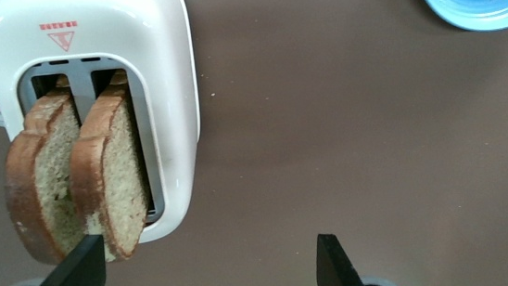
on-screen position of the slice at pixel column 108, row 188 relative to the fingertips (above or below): above
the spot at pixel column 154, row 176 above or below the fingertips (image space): above
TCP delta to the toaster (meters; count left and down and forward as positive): (0.08, -0.11, 0.08)
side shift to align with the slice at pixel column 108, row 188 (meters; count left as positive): 0.07
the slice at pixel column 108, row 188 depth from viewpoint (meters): 0.22
